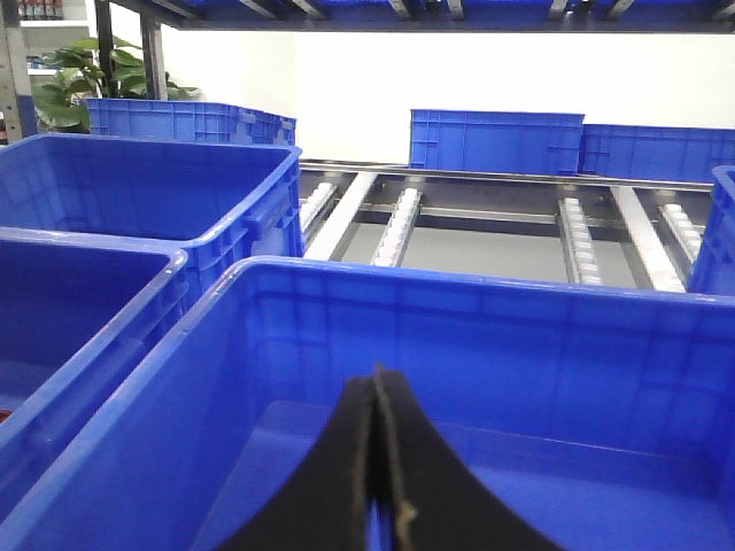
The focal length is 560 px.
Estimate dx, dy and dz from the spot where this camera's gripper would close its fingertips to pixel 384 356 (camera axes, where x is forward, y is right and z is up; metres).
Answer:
(0.395, 0.015, -0.053)

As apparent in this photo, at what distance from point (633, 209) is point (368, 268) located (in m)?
0.67

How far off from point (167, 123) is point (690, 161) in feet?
4.93

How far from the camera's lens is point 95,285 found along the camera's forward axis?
549 mm

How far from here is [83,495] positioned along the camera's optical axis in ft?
0.98

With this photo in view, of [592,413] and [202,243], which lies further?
[202,243]

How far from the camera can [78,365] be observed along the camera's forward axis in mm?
371

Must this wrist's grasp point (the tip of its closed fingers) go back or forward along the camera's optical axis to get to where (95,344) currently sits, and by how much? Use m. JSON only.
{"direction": "forward", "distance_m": 0.275}

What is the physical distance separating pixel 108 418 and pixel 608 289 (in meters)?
0.36

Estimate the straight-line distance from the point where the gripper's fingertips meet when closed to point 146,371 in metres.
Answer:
0.29

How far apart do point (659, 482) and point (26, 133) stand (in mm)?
1616

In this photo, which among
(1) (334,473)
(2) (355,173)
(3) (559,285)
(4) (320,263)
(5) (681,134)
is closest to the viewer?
(1) (334,473)

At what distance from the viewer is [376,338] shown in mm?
504

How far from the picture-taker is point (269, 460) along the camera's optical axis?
1.649 feet

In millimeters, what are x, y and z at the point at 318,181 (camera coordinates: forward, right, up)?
(1164, -94, 166)

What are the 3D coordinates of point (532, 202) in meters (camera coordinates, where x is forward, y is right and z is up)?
(1.102, 0.327, 0.116)

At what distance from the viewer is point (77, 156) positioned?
86.7 cm

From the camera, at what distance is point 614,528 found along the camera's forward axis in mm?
439

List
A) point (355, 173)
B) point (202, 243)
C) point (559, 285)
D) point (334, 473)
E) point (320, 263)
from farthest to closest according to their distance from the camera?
point (355, 173)
point (202, 243)
point (320, 263)
point (559, 285)
point (334, 473)

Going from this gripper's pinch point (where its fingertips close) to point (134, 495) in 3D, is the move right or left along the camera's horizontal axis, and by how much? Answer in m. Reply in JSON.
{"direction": "left", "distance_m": 0.143}

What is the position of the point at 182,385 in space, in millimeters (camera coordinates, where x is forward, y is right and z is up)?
(396, -127, -85)

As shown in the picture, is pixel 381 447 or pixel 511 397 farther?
pixel 511 397

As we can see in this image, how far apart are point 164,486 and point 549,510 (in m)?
0.29

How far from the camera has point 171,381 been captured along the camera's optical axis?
1.256ft

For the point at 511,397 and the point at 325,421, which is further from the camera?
the point at 325,421

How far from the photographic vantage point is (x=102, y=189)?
34.85 inches

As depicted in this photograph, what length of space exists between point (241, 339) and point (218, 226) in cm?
13.3
